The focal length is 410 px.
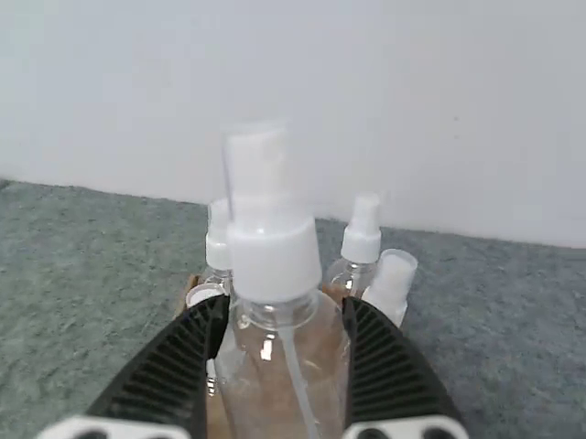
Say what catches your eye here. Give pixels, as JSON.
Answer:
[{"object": "bottle", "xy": [276, 306]}]

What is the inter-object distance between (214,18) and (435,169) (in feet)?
0.796

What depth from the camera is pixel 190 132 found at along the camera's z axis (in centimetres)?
41.9

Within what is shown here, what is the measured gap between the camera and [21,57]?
15.76 inches

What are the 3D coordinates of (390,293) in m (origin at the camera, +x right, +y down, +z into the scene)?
(0.042, 0.035, 0.199)

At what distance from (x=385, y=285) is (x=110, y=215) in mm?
349

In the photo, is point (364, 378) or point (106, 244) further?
point (106, 244)

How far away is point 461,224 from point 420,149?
9.9 cm

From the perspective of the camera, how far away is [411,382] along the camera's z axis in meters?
0.089

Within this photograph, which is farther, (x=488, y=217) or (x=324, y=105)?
(x=488, y=217)

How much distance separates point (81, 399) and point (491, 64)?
40.1 cm

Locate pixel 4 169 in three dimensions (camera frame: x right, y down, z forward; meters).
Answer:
(-0.349, -0.060, 0.484)

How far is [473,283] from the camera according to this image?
0.383 m

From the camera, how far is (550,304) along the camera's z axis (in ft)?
1.199

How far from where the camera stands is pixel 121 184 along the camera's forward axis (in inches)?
18.53

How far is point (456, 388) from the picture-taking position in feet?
0.989

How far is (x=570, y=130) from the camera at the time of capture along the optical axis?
0.361 meters

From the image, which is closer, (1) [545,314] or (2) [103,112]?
(1) [545,314]
